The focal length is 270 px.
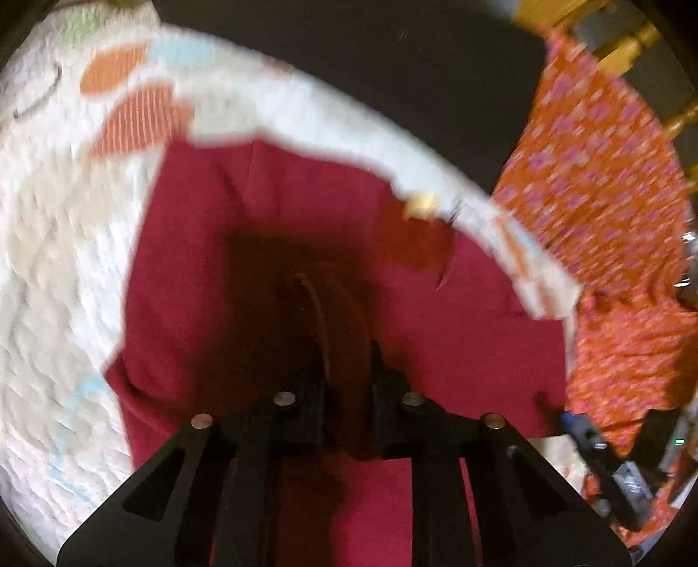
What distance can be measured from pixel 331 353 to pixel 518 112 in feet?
1.22

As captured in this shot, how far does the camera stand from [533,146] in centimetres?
27.7

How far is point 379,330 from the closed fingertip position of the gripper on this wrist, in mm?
48

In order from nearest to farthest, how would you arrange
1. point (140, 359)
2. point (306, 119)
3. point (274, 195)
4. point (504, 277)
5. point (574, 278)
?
point (140, 359) < point (274, 195) < point (306, 119) < point (504, 277) < point (574, 278)

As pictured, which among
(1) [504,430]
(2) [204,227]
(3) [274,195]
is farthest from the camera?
(3) [274,195]

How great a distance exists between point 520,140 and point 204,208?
0.39m

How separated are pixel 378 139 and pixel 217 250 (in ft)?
0.68

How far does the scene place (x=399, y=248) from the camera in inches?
8.05

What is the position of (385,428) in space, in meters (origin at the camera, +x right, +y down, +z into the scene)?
(0.011, 0.041, 0.069)

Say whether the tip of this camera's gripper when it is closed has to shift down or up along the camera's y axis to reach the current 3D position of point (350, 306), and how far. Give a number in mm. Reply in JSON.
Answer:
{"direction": "up", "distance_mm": 26}

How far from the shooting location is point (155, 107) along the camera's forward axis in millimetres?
142

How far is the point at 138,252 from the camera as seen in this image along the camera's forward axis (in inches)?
4.46

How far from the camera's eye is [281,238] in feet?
0.53

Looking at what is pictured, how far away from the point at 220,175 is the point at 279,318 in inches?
3.81

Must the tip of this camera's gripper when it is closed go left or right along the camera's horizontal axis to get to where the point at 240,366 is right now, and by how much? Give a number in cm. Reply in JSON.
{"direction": "left", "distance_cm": 5.3}

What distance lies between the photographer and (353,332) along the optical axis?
0.360 feet

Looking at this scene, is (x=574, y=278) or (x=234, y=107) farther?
(x=574, y=278)

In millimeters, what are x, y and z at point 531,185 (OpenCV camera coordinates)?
(297, -161, 335)

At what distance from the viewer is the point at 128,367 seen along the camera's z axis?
0.10m

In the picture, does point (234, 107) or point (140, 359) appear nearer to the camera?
point (140, 359)

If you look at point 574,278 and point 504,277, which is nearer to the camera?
point 504,277

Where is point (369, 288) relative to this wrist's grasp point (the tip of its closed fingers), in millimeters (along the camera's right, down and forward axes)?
(16, -34, 50)

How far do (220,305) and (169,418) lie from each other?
0.215 ft

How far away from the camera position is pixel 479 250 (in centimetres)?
25.2

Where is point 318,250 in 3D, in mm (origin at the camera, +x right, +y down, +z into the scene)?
(-17, -23, 172)

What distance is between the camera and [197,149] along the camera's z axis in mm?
145

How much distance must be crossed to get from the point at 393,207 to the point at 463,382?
152 millimetres
